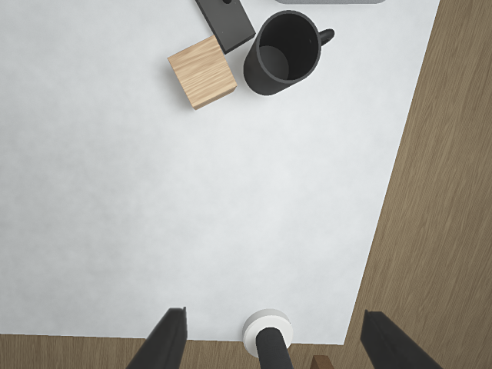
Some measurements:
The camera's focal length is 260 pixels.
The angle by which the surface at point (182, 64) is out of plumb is 90 degrees.
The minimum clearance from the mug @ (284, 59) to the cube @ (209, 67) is 0.022 m.
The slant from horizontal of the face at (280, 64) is 0 degrees.
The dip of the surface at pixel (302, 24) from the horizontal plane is 90 degrees.
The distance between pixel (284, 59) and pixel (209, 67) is 0.122 m.
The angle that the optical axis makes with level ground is 75 degrees.
